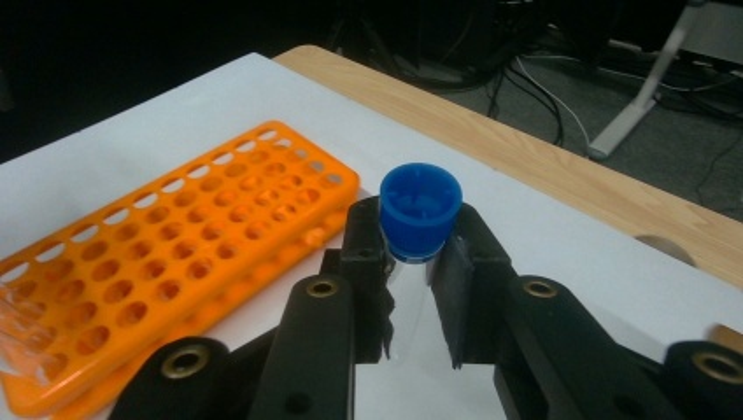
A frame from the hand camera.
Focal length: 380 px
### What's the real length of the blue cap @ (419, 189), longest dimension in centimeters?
About 2.2 cm.

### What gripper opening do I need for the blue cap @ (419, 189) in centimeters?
1.6 cm or so.

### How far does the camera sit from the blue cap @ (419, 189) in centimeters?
8.6 cm, roughly.

